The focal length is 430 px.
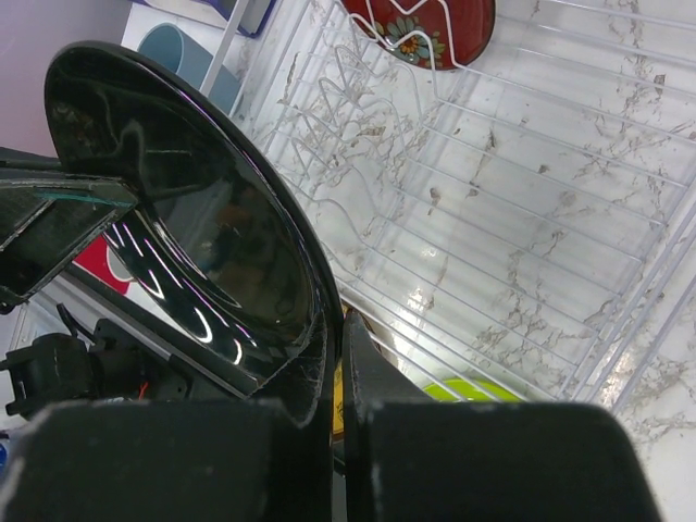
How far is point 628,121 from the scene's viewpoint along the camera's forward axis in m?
0.325

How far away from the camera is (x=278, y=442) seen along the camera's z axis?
3.7 centimetres

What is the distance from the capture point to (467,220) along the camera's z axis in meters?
0.383

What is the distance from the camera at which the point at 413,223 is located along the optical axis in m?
0.407

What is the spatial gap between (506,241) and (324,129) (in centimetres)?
22.5

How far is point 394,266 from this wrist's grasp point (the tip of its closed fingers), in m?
0.269

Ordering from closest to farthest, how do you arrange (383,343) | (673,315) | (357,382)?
(357,382) → (673,315) → (383,343)

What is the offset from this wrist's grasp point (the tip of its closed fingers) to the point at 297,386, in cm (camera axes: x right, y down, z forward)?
(-0.8, 0.4, -6.6)

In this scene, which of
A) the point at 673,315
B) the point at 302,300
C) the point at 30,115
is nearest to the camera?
the point at 302,300

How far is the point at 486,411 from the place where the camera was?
3.3 cm

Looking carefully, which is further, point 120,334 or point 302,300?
point 120,334

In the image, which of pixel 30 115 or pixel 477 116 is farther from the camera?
pixel 30 115

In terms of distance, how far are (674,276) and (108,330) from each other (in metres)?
0.647

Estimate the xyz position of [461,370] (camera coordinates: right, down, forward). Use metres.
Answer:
(0.103, 0.096, 0.377)

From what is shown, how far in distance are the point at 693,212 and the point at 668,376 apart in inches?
4.77

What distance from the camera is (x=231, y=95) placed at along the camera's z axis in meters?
0.502

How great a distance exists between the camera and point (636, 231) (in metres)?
0.323

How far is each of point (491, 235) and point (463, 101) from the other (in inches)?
5.05

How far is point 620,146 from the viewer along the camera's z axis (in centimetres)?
33.2

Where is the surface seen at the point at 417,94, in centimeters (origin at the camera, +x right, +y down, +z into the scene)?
(6.9, -16.3, 41.2)

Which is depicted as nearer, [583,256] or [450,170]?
[583,256]

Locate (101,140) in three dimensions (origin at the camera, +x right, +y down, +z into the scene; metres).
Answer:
(-0.101, -0.050, 0.174)

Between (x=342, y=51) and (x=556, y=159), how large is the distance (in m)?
0.253

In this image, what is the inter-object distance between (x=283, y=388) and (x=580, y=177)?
34.4 cm

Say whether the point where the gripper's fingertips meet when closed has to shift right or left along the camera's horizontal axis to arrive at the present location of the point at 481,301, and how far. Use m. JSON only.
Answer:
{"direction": "right", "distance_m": 0.121}

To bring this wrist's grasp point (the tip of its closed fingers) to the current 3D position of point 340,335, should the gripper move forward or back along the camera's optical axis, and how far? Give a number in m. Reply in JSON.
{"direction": "back", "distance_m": 0.027}

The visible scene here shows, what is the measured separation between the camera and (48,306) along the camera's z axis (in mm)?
674
